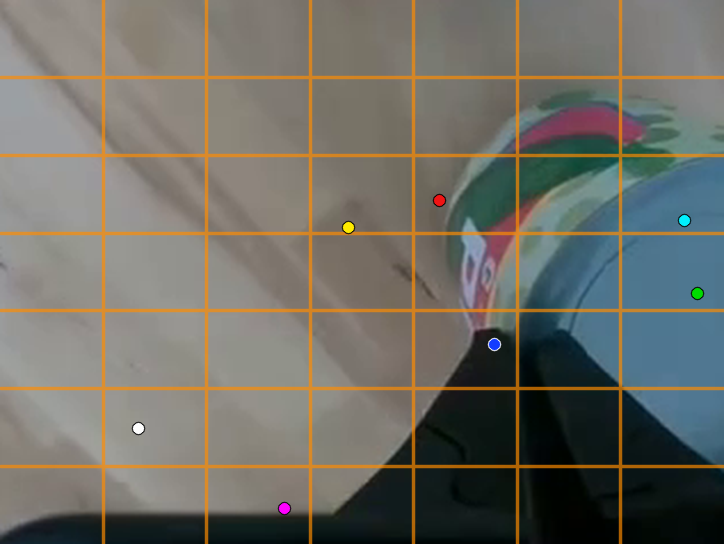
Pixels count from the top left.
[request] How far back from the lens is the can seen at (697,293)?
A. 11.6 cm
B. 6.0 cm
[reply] A. 11.6 cm
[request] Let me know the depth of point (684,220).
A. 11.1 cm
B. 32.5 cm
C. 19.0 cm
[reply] A. 11.1 cm
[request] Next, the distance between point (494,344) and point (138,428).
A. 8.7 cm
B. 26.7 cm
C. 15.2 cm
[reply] C. 15.2 cm
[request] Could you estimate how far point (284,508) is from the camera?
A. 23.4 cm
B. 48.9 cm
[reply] A. 23.4 cm
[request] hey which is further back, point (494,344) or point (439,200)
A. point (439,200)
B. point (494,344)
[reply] A. point (439,200)
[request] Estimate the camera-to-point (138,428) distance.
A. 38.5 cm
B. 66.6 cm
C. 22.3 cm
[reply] C. 22.3 cm
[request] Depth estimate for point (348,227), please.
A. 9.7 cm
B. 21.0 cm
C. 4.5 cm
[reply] B. 21.0 cm
